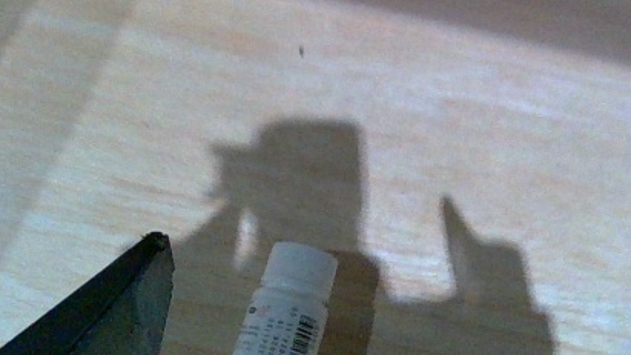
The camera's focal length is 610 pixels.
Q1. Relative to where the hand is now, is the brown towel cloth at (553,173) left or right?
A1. I don't see the brown towel cloth anywhere in the frame.

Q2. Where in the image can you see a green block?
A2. There isn't a green block in this view.

Q3. Check whether the camera can see a medicine bottle.
A3. yep

